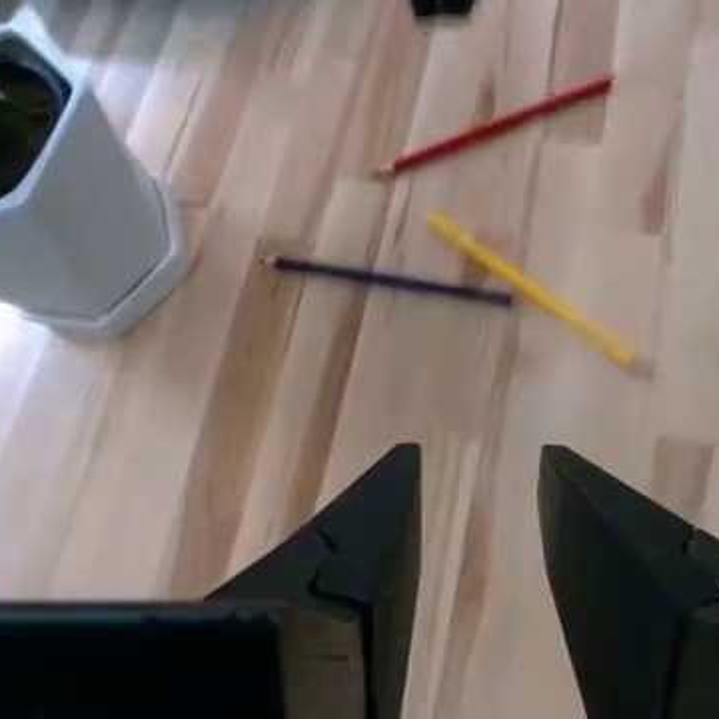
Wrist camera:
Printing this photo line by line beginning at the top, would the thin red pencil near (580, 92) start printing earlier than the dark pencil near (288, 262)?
Yes
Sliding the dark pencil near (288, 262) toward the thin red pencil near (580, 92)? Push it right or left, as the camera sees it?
Right
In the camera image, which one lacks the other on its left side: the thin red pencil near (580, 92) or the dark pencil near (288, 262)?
The dark pencil
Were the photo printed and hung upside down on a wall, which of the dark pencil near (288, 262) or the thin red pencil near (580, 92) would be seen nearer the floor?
The thin red pencil
